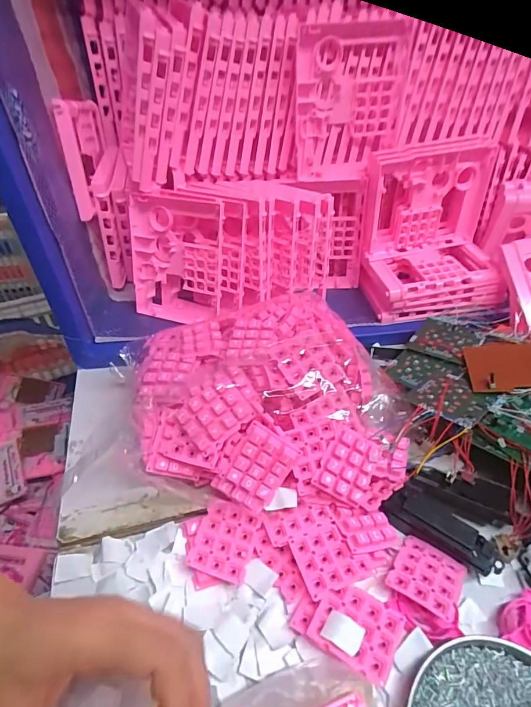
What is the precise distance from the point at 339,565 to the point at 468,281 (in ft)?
1.294

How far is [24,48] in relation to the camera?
401 mm

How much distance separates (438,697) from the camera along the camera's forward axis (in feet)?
0.877

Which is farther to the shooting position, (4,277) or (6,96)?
(4,277)

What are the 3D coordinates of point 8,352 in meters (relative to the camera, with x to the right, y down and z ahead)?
(-0.737, -0.002, 1.141)

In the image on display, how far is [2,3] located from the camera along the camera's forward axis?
1.224 feet

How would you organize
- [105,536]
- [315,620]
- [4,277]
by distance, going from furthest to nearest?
1. [4,277]
2. [105,536]
3. [315,620]

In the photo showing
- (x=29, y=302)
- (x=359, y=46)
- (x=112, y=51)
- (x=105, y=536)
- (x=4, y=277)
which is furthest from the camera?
(x=4, y=277)

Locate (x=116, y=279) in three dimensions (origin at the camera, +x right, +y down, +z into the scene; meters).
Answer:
(-0.227, -0.113, 0.606)

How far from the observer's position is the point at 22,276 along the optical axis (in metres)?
1.669

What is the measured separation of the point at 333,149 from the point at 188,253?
0.780ft

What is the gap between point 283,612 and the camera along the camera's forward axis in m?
0.319

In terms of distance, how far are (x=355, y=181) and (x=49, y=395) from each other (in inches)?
39.69

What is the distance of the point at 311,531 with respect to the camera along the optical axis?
0.346 m

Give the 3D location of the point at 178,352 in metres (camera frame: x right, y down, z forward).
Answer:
(-0.090, -0.002, 0.411)

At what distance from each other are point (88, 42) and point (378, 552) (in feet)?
2.272

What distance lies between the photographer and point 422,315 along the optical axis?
554 mm

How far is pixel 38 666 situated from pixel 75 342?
0.366 m

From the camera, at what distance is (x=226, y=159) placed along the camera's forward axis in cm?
54.6

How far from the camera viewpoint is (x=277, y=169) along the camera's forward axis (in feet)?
1.739

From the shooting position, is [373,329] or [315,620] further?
[373,329]

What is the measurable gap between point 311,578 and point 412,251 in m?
0.440

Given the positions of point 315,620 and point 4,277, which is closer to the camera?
point 315,620
